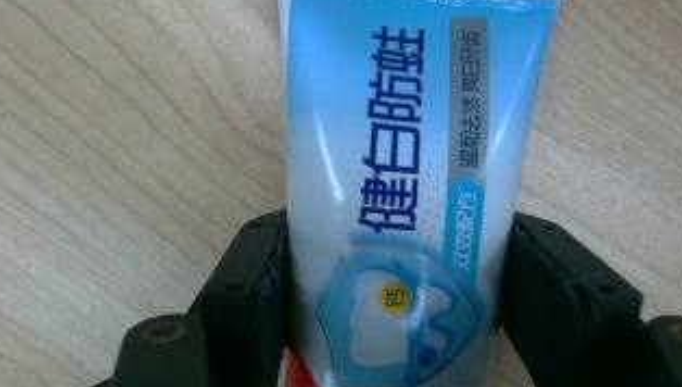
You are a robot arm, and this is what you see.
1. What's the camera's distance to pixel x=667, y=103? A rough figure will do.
102 millimetres.
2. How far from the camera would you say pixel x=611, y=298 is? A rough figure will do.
63 millimetres.
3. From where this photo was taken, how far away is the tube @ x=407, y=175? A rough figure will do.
75 millimetres.
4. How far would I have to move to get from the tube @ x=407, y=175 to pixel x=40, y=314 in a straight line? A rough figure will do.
99 millimetres.
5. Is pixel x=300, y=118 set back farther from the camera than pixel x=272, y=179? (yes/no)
No.
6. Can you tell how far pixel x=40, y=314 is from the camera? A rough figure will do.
116 millimetres.
